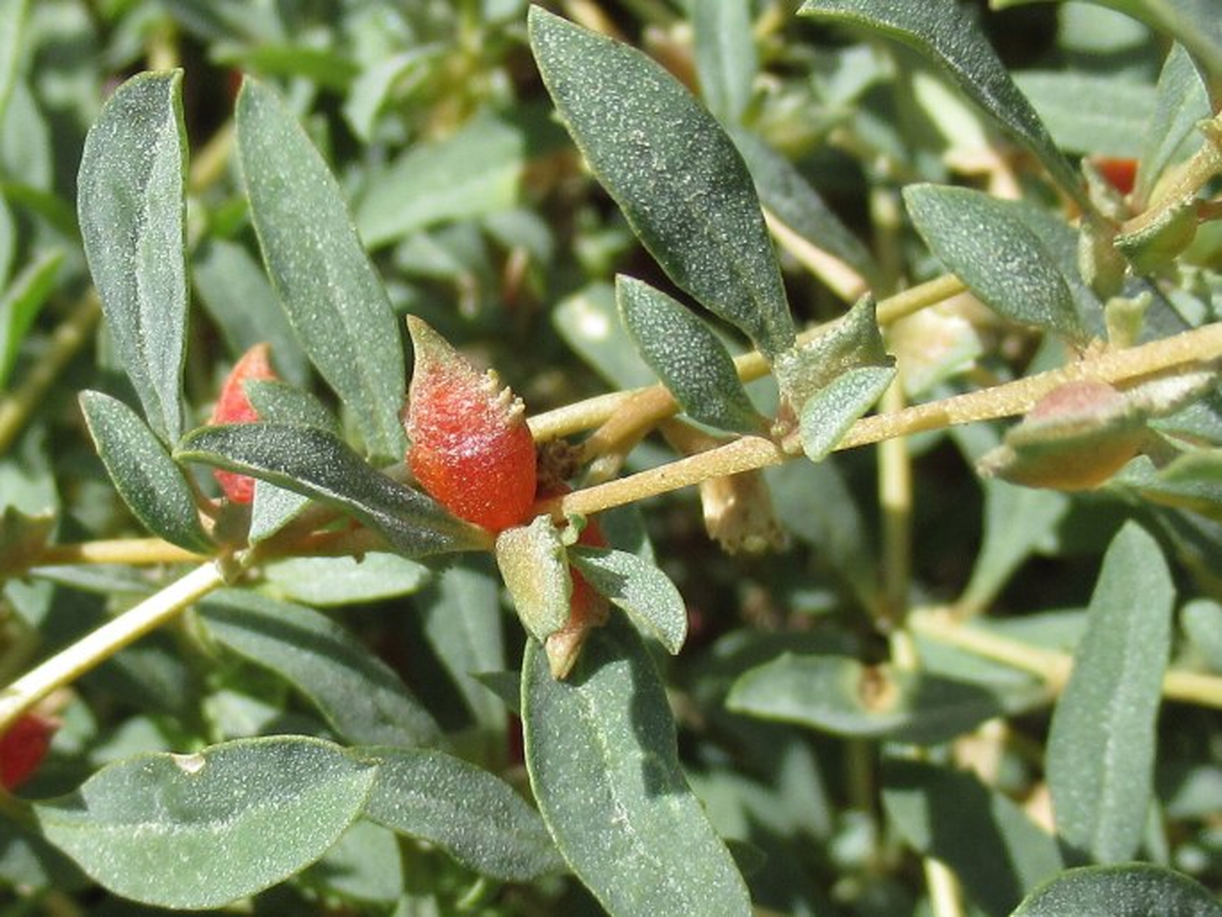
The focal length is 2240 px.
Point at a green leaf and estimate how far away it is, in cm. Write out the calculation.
Pixel: (322, 270)
Edges: (247, 81), (400, 455)
Span in the image = √((400 - 247)² + (455 - 81)²) = 404 px
Actual span ≈ 1.2 cm
Depth = focal length · actual span / span in the image = 2240 · 1.2 / 404 = 6.7 cm
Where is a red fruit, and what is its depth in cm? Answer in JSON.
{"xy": [468, 436], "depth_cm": 5.8}
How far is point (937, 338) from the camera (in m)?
0.073
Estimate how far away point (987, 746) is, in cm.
8.2
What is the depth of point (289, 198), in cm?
6.5
